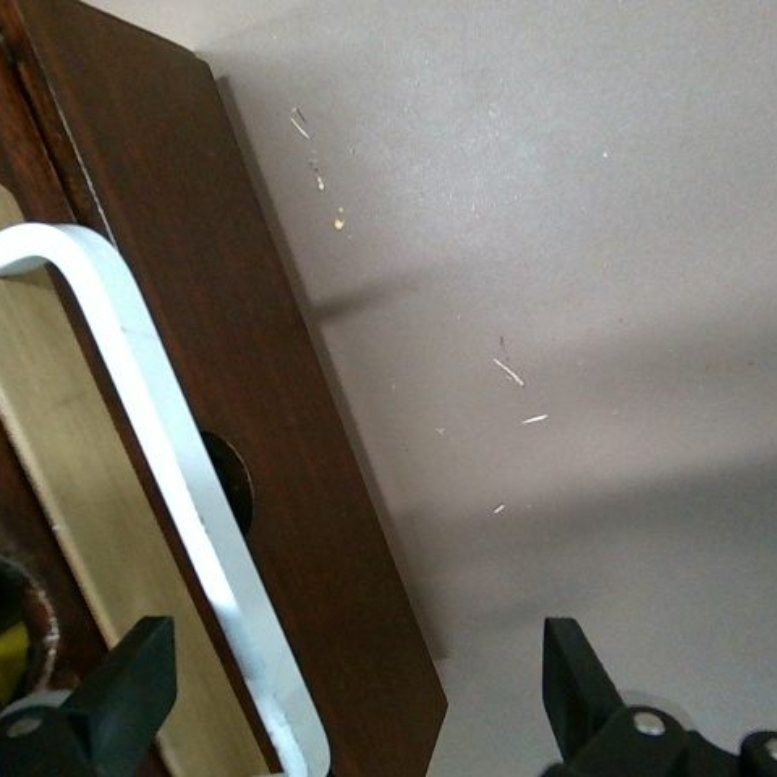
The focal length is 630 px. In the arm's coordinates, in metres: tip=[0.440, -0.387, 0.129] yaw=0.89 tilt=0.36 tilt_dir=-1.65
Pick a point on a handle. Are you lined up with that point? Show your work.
Handle: pixel (154, 405)
Where the gripper would land: (464, 448)
Error right in the picture ≈ -0.042 m
Error up in the picture ≈ 0.064 m
Picture right, in the arm's axes = (cos(yaw), sin(yaw)) = (cos(0.89), sin(0.89)) = (0.629, 0.777)
Picture up, in the arm's axes = (-sin(yaw), cos(yaw)) = (-0.777, 0.629)
Move = error right × picture right + error up × picture up = -0.042 × (0.629, 0.777) + 0.064 × (-0.777, 0.629) = (-0.076, 0.008) m
Target = tip + move = (0.440, -0.387) + (-0.076, 0.008) = (0.364, -0.379) m
Distance to move = √((-0.076)² + 0.008²) = 0.076 m
Lined up (within 0.02 m)? 0.076 ≥ 0.02, so no
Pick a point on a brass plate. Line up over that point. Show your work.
Brass plate: pixel (33, 421)
Where the gripper would land: (464, 448)
Error right in the picture ≈ -0.072 m
Error up in the picture ≈ 0.060 m
Picture right, in the arm's axes = (cos(yaw), sin(yaw)) = (cos(0.89), sin(0.89)) = (0.629, 0.777)
Picture up, in the arm's axes = (-sin(yaw), cos(yaw)) = (-0.777, 0.629)
Move = error right × picture right + error up × picture up = -0.072 × (0.629, 0.777) + 0.060 × (-0.777, 0.629) = (-0.092, -0.018) m
Target = tip + move = (0.440, -0.387) + (-0.092, -0.018) = (0.348, -0.405) m
Distance to move = √((-0.092)² + (-0.018)²) = 0.094 m
Lined up to begin with (within 0.02 m)? 0.094 ≥ 0.02, so no
